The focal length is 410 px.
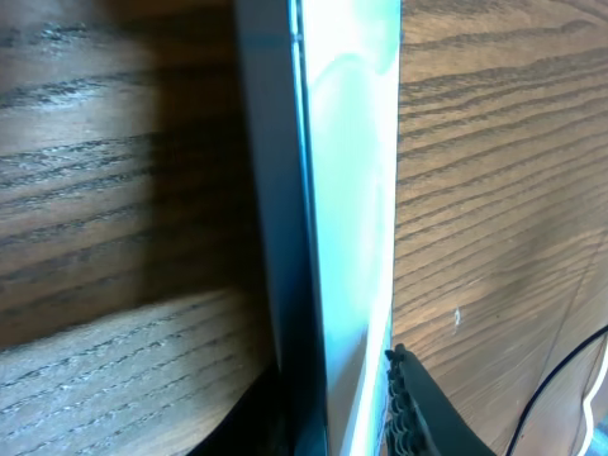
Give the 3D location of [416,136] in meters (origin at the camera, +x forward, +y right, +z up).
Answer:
(0.132, 0.037, 0.030)

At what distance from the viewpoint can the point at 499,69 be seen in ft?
0.481

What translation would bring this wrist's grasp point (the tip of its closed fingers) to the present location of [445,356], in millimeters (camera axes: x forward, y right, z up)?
(106, 64, -31)

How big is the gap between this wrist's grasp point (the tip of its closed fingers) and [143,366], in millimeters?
46

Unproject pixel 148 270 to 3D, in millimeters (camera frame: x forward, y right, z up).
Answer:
(95, -35, -10)

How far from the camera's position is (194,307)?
0.105 metres

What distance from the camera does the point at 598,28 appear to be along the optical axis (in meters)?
0.181

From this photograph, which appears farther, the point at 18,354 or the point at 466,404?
the point at 466,404

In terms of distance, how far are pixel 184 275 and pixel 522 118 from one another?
0.150m

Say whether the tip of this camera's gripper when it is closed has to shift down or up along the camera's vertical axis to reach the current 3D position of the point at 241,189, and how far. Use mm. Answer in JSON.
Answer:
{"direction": "up", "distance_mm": 43}

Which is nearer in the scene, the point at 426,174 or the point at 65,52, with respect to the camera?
the point at 65,52

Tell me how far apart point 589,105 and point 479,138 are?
100mm

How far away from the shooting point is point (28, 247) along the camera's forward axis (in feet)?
0.263

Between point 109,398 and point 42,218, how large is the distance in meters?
0.047

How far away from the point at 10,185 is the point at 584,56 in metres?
0.224

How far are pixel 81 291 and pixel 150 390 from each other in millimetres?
34

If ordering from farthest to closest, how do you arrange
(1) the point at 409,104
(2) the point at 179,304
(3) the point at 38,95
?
1. (1) the point at 409,104
2. (2) the point at 179,304
3. (3) the point at 38,95

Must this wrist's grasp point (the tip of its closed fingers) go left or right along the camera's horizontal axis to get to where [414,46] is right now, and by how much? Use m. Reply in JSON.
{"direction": "right", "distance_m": 0.026}

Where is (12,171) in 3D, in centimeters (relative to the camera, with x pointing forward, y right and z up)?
(7.5, -5.0, 1.0)

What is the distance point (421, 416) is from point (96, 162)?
0.075 m

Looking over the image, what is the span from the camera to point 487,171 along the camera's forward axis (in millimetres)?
165

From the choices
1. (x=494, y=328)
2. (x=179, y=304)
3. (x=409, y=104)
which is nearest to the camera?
(x=179, y=304)

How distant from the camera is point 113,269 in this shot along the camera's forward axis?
0.091 metres

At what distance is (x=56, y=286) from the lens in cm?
8.5

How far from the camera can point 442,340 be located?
0.193 meters

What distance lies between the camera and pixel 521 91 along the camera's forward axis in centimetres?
16.1

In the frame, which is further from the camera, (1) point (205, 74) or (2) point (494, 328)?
(2) point (494, 328)
